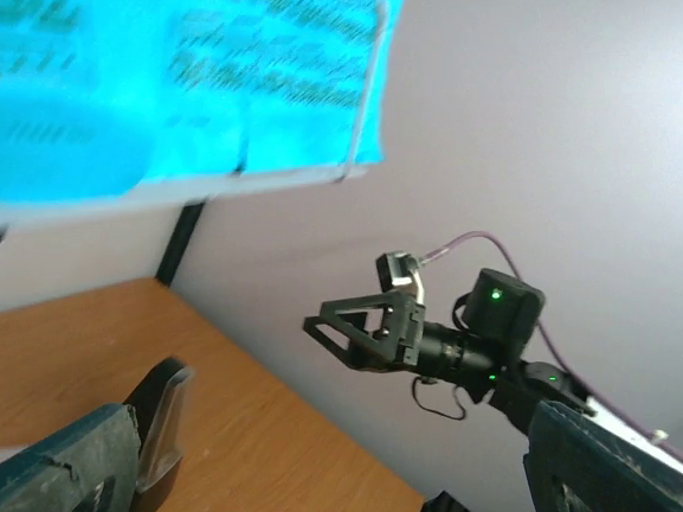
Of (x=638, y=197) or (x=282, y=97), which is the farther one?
(x=638, y=197)

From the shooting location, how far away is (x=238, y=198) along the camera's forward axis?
934 mm

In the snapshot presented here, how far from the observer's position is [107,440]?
8.1cm

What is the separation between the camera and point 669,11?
2.005 ft

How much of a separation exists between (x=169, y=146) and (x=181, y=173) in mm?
12

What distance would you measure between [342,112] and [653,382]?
25.99 inches

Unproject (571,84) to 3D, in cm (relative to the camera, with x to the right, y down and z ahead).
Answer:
(32.5, -24.3, 66.7)

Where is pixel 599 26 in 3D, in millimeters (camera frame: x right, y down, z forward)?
(352, -313, 643)

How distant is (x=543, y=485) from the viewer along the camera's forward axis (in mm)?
87

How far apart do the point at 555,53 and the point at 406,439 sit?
2.223 feet

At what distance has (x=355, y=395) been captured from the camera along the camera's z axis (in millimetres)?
884

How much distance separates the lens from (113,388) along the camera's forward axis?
2.239 feet

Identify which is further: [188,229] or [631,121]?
[188,229]

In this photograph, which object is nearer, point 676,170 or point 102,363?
point 676,170

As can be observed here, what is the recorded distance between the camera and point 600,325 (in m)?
0.698

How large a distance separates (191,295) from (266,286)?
0.199 meters

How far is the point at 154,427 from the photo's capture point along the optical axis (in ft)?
1.607

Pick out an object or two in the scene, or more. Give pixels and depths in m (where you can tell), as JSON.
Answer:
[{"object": "pages", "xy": [128, 82]}, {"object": "metronome", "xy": [156, 439], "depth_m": 0.498}]
